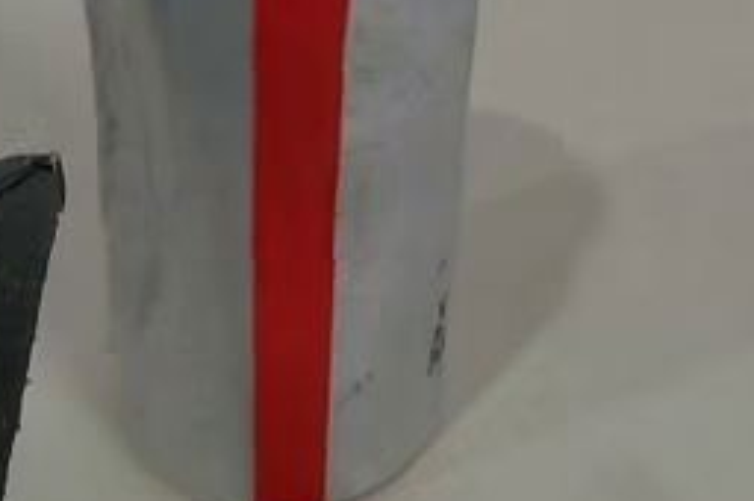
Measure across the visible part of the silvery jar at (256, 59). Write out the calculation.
Physical span ≈ 4.7 cm
Edge pixels: (92, 48), (468, 74)
Span in the image = √((468 − 92)² + (74 − 48)²) = 377 px
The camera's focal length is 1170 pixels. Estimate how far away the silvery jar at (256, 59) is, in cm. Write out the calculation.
Depth = focal length × physical span ÷ span in the image = 1170 × 4.7 ÷ 377 = 14.6 cm
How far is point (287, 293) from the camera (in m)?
0.150
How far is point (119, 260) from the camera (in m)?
0.161
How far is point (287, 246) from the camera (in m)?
0.146
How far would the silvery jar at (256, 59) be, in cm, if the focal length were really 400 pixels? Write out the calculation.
Depth = focal length × physical span ÷ span in the image = 400 × 4.7 ÷ 377 = 5.0 cm
